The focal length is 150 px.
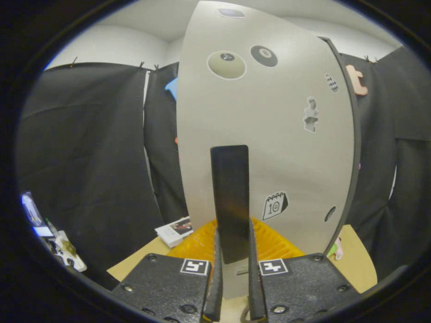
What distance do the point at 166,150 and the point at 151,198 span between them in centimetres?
45.6

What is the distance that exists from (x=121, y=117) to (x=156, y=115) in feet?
0.929

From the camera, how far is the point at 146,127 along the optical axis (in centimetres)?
110.4

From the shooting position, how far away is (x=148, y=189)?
1097mm

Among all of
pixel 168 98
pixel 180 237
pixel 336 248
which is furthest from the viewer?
pixel 168 98

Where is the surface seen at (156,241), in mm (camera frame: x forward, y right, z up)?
(728, -361, -520)

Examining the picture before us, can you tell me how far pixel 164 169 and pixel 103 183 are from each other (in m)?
0.486

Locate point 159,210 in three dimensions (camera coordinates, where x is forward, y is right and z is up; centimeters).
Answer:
(116.6, -48.0, -46.2)

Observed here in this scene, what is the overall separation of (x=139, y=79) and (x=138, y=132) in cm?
54.6

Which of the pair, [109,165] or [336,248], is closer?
[336,248]

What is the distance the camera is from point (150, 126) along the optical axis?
1.095 m

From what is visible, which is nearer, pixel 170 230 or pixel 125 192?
pixel 170 230

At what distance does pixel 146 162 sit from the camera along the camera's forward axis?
3.596ft

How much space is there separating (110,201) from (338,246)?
1.390m

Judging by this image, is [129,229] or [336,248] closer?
[336,248]

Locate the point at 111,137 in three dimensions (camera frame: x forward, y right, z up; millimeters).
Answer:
(909, -759, 202)

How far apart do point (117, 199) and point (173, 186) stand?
45.8cm

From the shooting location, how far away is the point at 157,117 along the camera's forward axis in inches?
42.26

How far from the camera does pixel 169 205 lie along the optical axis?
1121mm

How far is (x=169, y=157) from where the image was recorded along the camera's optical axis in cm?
106.0

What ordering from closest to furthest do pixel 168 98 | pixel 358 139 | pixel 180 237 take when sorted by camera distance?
pixel 358 139 → pixel 180 237 → pixel 168 98

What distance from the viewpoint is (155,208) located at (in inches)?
44.25

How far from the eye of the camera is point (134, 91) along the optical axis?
3.235ft
